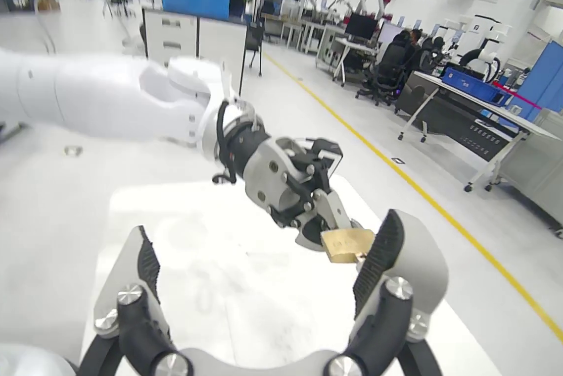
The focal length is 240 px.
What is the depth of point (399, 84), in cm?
373.0
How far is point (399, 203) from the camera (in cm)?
183.2
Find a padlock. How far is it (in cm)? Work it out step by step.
Location: (347, 245)
Endpoints: (348, 228), (348, 263)
Size in the image = 263 - 228 = 35 px
Actual size ≈ 3.0 cm
Distance = focal length · actual size / size in the image = 240 · 3.0 / 35 = 20.6 cm
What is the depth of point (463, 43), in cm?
282.7
